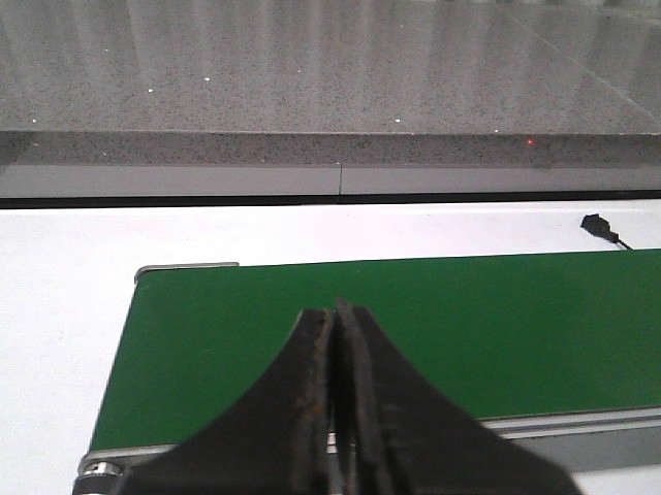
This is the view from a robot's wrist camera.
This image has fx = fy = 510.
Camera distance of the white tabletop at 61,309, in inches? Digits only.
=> 17.8
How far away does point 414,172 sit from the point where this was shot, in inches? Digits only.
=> 23.6
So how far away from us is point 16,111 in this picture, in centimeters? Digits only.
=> 55.9
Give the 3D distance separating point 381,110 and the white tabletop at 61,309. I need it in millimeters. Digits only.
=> 398
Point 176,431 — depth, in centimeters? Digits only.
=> 29.0
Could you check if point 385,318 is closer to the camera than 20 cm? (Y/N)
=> N
